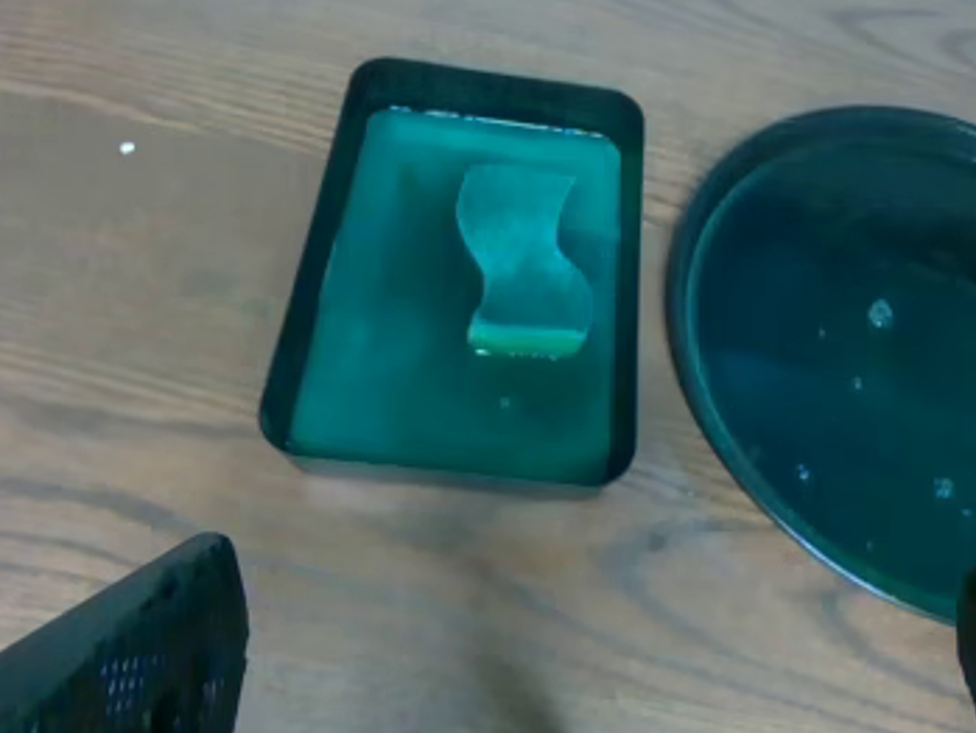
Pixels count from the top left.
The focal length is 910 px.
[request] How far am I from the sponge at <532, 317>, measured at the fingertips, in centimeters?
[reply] 41.1
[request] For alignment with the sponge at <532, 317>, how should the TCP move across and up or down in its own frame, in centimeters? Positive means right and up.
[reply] (-4.0, -17.7)
